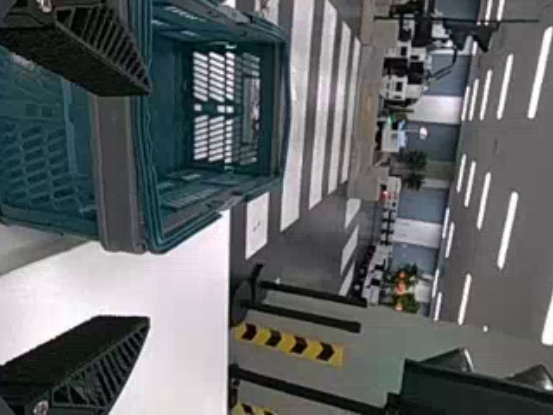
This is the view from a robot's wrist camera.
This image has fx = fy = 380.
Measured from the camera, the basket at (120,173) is twenty-six centimetres away.
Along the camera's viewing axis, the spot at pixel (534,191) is four hundred ninety centimetres out.
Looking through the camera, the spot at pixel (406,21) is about eight hundred four centimetres away.
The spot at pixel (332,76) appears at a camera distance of four hundred forty-five centimetres.
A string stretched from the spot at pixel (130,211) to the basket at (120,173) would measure three centimetres.
